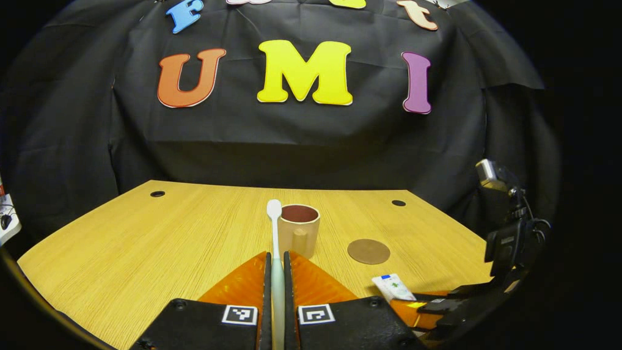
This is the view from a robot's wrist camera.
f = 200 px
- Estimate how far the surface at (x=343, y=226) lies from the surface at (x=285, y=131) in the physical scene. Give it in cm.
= 39.9
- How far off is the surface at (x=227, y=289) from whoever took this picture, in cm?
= 8.3
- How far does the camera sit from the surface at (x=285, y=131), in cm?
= 64.0
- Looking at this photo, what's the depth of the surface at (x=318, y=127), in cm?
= 64.7
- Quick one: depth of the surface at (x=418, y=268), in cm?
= 28.7
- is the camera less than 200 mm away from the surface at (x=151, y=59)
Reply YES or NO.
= NO
